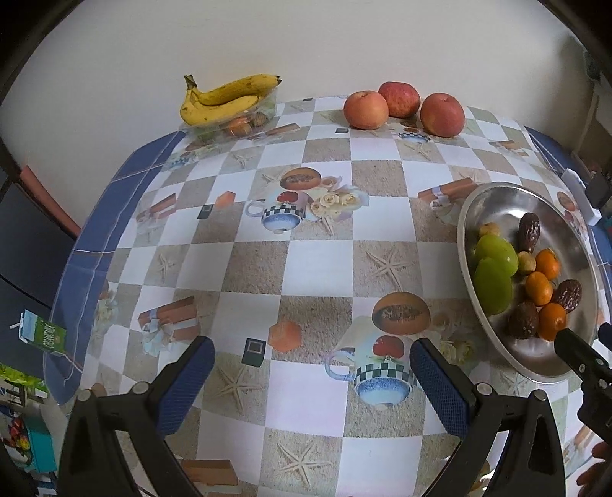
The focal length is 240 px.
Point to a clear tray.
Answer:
[267, 109]

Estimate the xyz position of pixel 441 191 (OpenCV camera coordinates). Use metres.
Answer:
(0.164, -0.096, 0.247)

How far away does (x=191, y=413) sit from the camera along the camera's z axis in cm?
17.9

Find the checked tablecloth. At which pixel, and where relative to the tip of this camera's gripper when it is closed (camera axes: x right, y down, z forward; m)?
(301, 267), offset (-0.008, -0.036, 0.105)

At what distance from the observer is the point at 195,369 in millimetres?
85

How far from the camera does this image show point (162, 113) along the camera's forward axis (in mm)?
438

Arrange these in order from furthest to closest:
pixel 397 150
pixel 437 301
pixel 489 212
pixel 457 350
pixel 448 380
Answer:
pixel 397 150 → pixel 489 212 → pixel 437 301 → pixel 457 350 → pixel 448 380

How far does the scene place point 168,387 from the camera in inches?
2.56

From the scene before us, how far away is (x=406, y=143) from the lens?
0.294 metres

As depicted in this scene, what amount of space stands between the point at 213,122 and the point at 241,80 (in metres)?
0.098

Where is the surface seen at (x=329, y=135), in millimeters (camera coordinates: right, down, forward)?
(30, -210, 328)

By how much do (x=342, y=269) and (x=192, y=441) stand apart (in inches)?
9.23

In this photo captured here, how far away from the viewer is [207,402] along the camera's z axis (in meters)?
0.184

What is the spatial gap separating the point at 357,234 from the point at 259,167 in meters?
0.184

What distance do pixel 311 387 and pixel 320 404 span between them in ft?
0.057

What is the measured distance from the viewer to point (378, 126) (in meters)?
0.318

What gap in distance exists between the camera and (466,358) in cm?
16.6

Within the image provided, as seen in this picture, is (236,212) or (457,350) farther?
(236,212)

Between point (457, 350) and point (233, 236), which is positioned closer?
point (457, 350)
